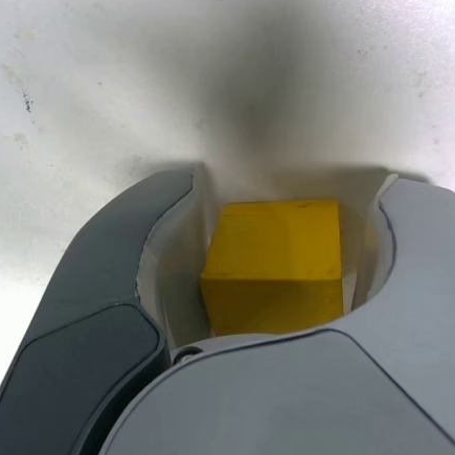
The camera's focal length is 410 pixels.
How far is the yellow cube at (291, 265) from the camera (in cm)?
11.8
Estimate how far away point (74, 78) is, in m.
0.136
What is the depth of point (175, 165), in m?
0.146
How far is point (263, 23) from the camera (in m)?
0.112
